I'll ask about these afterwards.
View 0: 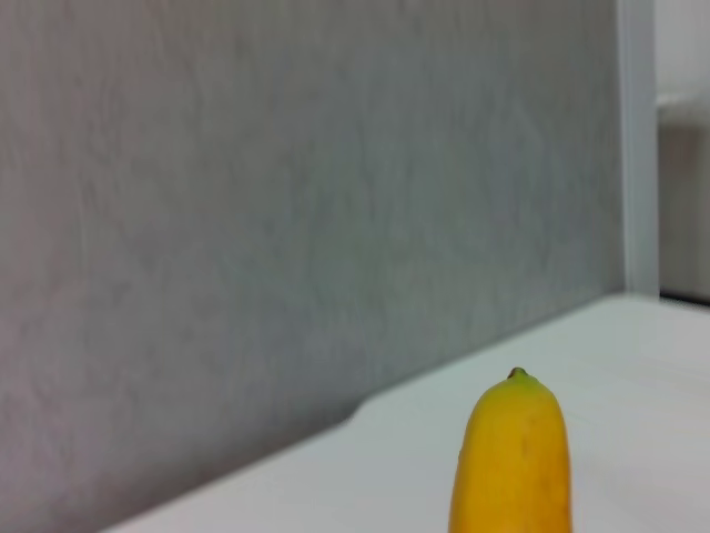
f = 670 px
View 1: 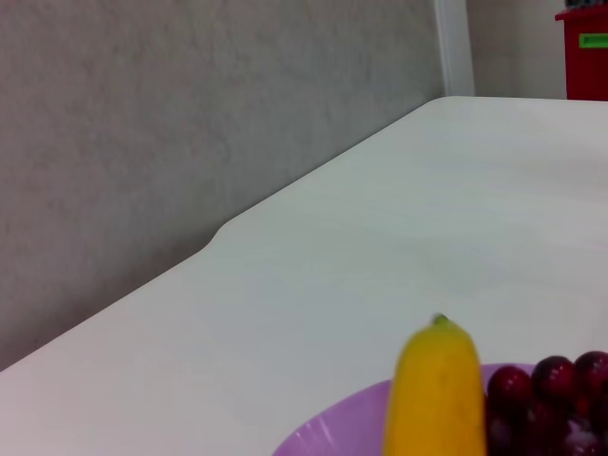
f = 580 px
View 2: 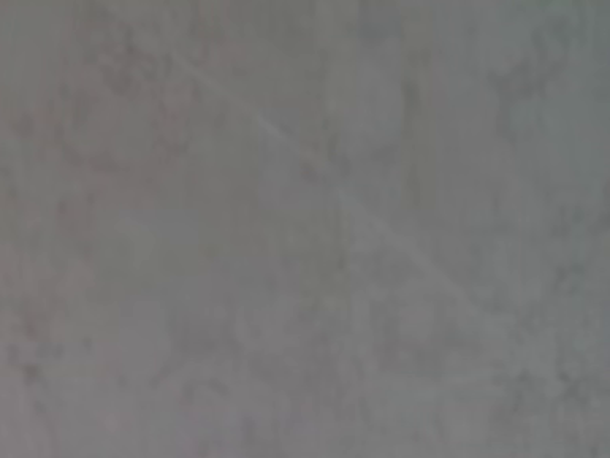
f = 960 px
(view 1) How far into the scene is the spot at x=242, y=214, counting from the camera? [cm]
62.6 cm
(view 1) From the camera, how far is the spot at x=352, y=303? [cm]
43.0 cm
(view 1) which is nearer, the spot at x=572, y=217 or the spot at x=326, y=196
the spot at x=572, y=217
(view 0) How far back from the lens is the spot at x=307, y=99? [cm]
56.5 cm
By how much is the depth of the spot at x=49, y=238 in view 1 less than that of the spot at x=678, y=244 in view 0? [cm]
83.5 cm
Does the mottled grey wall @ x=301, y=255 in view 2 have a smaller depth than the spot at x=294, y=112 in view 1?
yes
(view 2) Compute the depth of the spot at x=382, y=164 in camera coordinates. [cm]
46.1 cm
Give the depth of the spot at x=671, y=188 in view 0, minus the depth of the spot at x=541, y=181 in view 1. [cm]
77.7 cm
